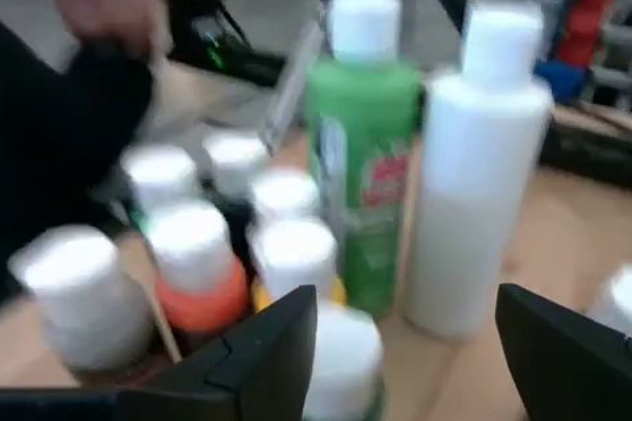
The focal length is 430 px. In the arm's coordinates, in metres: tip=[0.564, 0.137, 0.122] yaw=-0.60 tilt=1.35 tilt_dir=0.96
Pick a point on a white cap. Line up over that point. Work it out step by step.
White cap: pixel (345, 378)
Spot straight below the gripper: (393, 400)
Error right in the image: about -0.015 m
Error up in the image: about -0.010 m (measured in the arm's xy plane; from this camera angle, the point appears above the landing spot)
Image right, in the arm's axes = (cos(yaw), sin(yaw)) = (cos(-0.60), sin(-0.60)) = (0.825, -0.565)
Image up, in the arm's axes = (-sin(yaw), cos(yaw)) = (0.565, 0.825)
Move = error right * image right + error up * image up = -0.015 * (0.825, -0.565) + (-0.010) * (0.565, 0.825) = (-0.018, 0.000) m
New position = tip + move = (0.564, 0.137) + (-0.018, 0.000) = (0.546, 0.137) m
Distance to move = sqrt((-0.018)^2 + 0.000^2) = 0.018 m
Lined up before moving (within 0.02 m)? 0.018 < 0.02, so yes
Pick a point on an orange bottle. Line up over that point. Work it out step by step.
Orange bottle: pixel (199, 284)
Spot straight below the gripper: (393, 400)
Error right in the image: about -0.069 m
Error up in the image: about 0.037 m
Image right, in the arm's axes = (cos(yaw), sin(yaw)) = (cos(-0.60), sin(-0.60)) = (0.825, -0.565)
Image up, in the arm's axes = (-sin(yaw), cos(yaw)) = (0.565, 0.825)
Move = error right * image right + error up * image up = -0.069 * (0.825, -0.565) + 0.037 * (0.565, 0.825) = (-0.036, 0.070) m
New position = tip + move = (0.564, 0.137) + (-0.036, 0.070) = (0.528, 0.207) m
Distance to move = sqrt((-0.036)^2 + 0.070^2) = 0.079 m
Lined up before moving (within 0.02 m)? 0.079 >= 0.02, so no
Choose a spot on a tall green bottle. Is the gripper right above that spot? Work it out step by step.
Tall green bottle: pixel (364, 92)
Spot straight below the gripper: (393, 400)
Error right in the image: about -0.012 m
Error up in the image: about 0.087 m
Image right, in the arm's axes = (cos(yaw), sin(yaw)) = (cos(-0.60), sin(-0.60)) = (0.825, -0.565)
Image up, in the arm's axes = (-sin(yaw), cos(yaw)) = (0.565, 0.825)
Move = error right * image right + error up * image up = -0.012 * (0.825, -0.565) + 0.087 * (0.565, 0.825) = (0.039, 0.079) m
New position = tip + move = (0.564, 0.137) + (0.039, 0.079) = (0.603, 0.216) m
Distance to move = sqrt(0.039^2 + 0.079^2) = 0.088 m
Lined up (within 0.02 m)? 0.088 >= 0.02, so no
